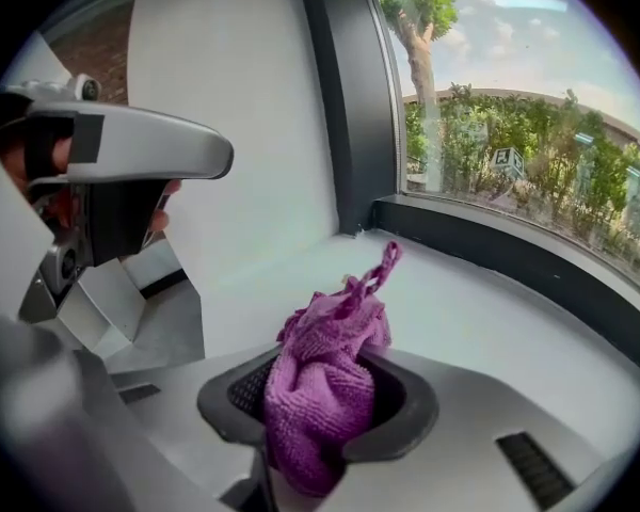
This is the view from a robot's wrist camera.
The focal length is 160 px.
greater camera distance (the spot at <207, 339>, the spot at <321, 139>) - The spot at <321, 139>
the spot at <200, 294> depth from viewpoint - 18.8 cm
point-to-point distance the spot at <239, 312>–the spot at <451, 332> - 20.6 cm
farthest of the spot at <194, 190> and the spot at <451, 332> - The spot at <194, 190>
the spot at <239, 312> camera distance - 16.2 cm
